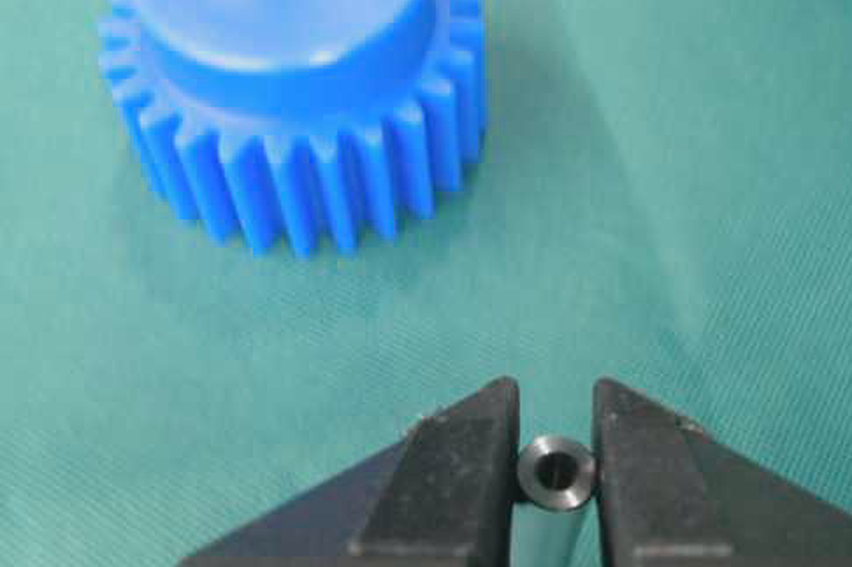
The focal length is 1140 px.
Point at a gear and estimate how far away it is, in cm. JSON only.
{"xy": [294, 78], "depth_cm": 21.5}
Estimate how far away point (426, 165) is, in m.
0.238
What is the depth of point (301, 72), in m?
0.215
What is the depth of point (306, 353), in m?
0.232
